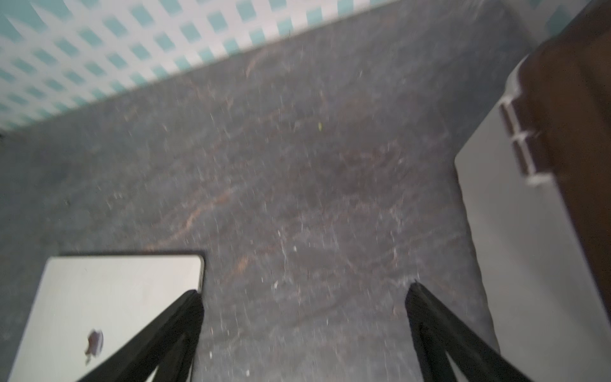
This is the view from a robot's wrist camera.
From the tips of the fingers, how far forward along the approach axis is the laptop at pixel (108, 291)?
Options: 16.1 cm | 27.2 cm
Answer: 16.1 cm
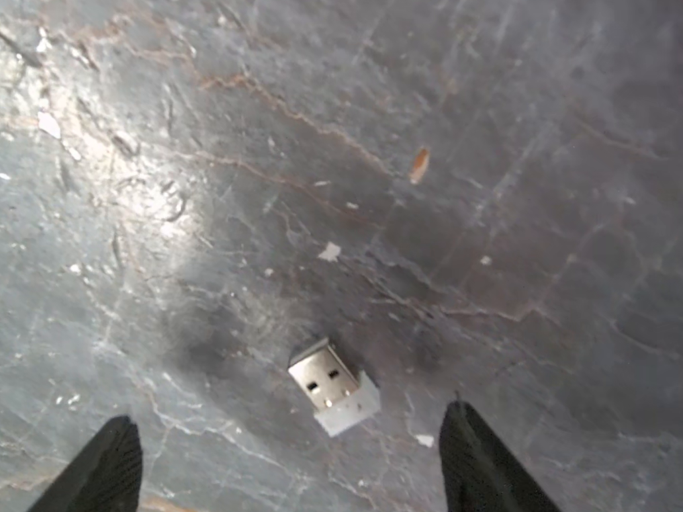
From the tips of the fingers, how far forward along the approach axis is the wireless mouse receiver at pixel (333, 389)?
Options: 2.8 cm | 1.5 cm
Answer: 1.5 cm
